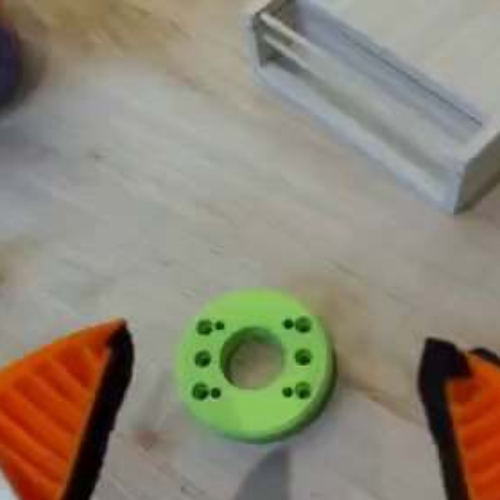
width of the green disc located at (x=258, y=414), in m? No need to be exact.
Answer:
~0.09 metres
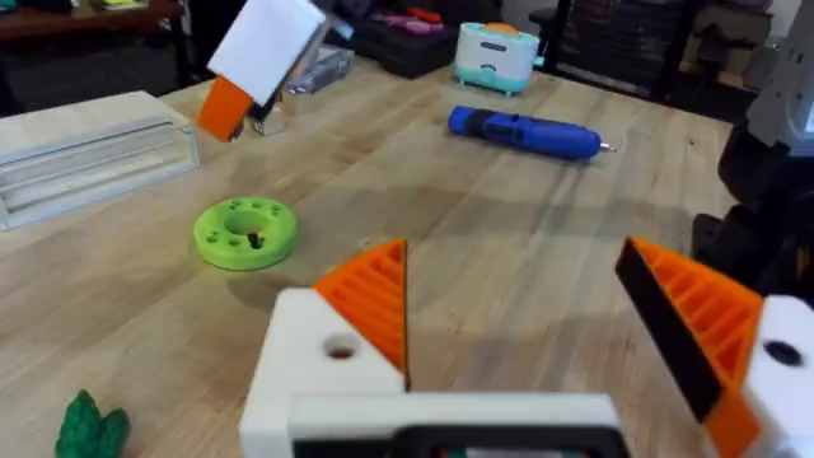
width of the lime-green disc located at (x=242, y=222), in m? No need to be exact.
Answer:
~0.09 metres
